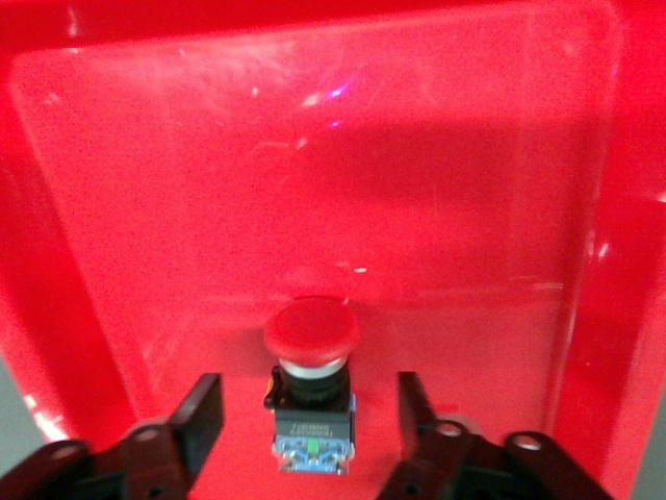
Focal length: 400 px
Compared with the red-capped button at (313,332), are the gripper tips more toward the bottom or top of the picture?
bottom
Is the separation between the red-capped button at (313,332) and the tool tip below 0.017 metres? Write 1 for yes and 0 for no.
0
